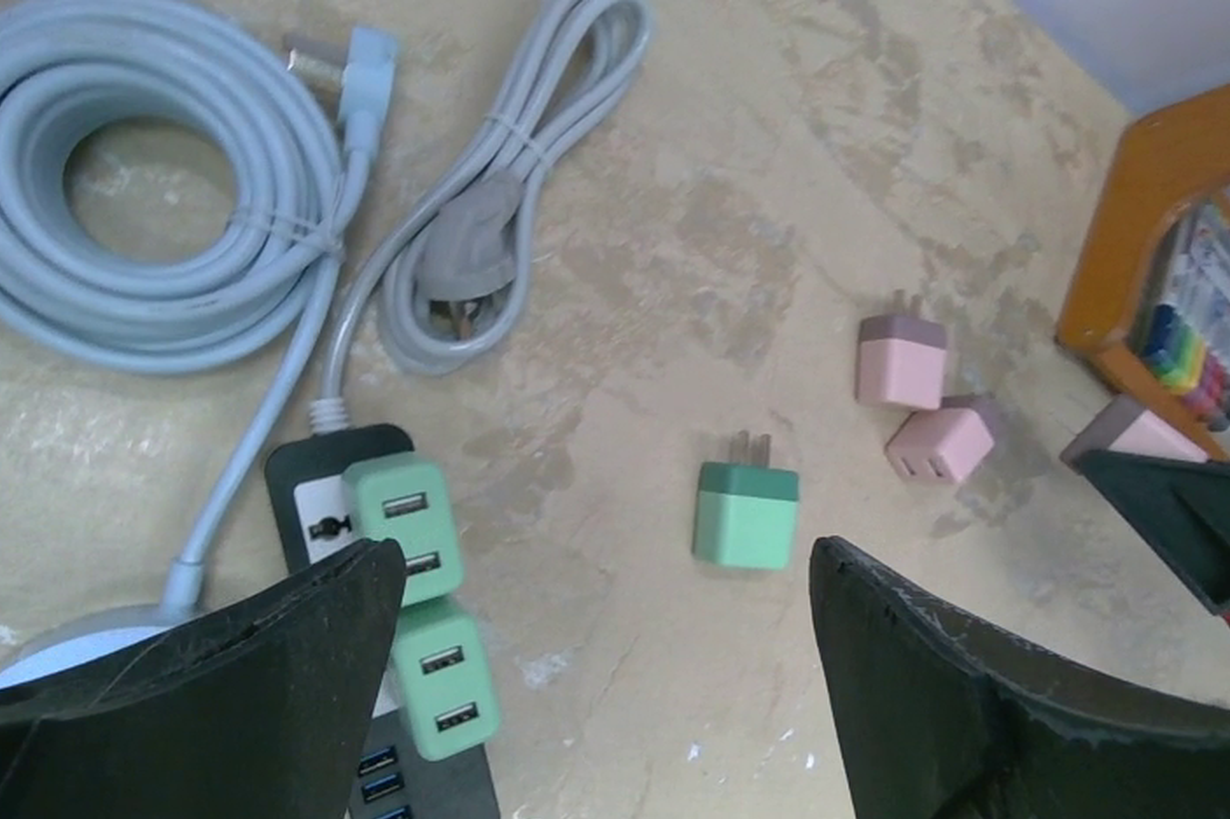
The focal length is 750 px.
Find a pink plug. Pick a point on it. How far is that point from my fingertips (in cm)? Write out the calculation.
Where the fingertips would meet: at (603, 554), depth ≈ 14.8 cm
Pink plug: at (943, 441), depth ≈ 38.1 cm
Forward = object depth − fingertip depth = 38.1 − 14.8 = 23.3 cm
Right of the fingertips ≈ 16.1 cm
Down from the fingertips ≈ -1.8 cm
Total distance = √(forward² + right² + down²) = √(23.3² + 16.1² + (-1.8)²) = 28.4 cm
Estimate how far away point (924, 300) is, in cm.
42.5
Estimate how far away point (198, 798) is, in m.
0.080
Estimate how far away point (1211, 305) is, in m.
0.507
